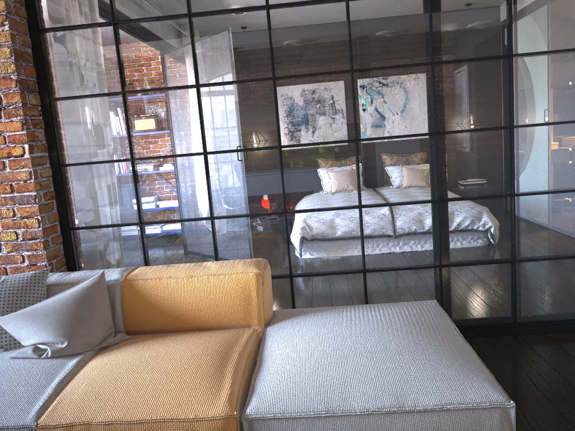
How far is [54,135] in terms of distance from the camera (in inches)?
112

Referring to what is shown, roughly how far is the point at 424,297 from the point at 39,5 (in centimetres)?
271

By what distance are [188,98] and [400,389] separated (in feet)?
6.26

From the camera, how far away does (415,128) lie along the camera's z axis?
274cm

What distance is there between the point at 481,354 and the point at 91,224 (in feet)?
7.59

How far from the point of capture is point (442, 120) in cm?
272

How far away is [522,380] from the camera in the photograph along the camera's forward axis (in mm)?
2372

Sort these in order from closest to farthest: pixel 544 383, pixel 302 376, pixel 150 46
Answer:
pixel 302 376
pixel 544 383
pixel 150 46

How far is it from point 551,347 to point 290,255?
1.50 m

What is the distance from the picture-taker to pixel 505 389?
2.31 m

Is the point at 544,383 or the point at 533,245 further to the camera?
the point at 533,245

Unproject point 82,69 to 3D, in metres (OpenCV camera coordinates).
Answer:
(-1.14, -0.84, 2.78)

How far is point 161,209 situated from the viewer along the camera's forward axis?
2.89m

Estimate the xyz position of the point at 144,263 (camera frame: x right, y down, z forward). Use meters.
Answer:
(-0.85, 0.26, 2.95)

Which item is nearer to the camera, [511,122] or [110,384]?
[110,384]

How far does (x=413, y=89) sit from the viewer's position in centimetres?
271

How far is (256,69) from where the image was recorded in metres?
2.73

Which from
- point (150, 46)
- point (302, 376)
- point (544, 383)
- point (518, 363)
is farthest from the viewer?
point (150, 46)

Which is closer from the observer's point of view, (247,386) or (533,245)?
(247,386)

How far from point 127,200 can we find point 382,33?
170 cm

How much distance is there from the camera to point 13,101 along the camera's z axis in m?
2.63

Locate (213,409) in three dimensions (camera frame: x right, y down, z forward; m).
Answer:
(-0.25, 0.63, 1.65)

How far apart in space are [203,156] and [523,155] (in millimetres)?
1771
